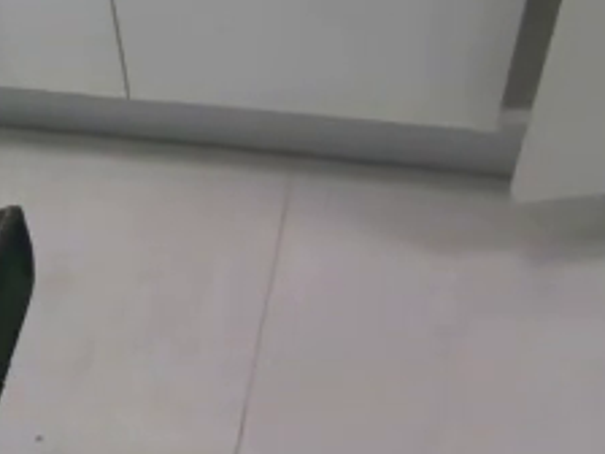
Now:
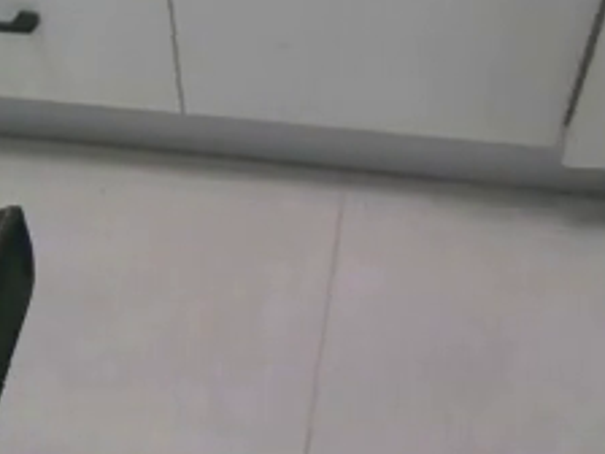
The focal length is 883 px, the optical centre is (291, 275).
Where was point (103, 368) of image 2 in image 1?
[45, 350]
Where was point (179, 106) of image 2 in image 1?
[124, 91]
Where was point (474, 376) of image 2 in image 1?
[412, 359]
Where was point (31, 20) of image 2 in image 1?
out of view
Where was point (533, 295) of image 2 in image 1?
[476, 280]
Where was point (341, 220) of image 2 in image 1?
[289, 205]
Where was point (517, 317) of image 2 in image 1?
[458, 301]
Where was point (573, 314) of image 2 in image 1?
[515, 299]
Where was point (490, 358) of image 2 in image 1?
[429, 341]
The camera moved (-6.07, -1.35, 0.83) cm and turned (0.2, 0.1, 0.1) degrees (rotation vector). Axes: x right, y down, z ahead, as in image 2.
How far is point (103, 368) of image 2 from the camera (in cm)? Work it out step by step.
Same point in image 1: (45, 350)
Lens distortion: small
With the camera's turn undone = (45, 350) rotated by (-0.2, -0.1, -0.1) degrees = (43, 354)
Shift in x = 43 - 103 = -60 px
Pixels from centre = 43 - 291 = -248 px
Depth = (focal length * move right - pixels from centre * move ahead) / shift = (883 * (-6.07) - (-248) * 0.83) / (-60) = (-5359.81 - (-205.84)) / (-60) = -5153.97 / (-60) = 85.9 cm
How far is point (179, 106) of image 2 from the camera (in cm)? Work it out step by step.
Same point in image 1: (124, 91)
Lens distortion: small
With the camera's turn undone = (124, 91) rotated by (-0.2, -0.1, -0.1) degrees = (122, 94)
Shift in x = 122 - 179 = -57 px
Pixels from centre = 122 - 291 = -169 px
Depth = (focal length * move right - pixels from centre * move ahead) / shift = (883 * (-6.07) - (-169) * 0.83) / (-57) = (-5359.81 - (-140.27)) / (-57) = -5219.54 / (-57) = 91.6 cm
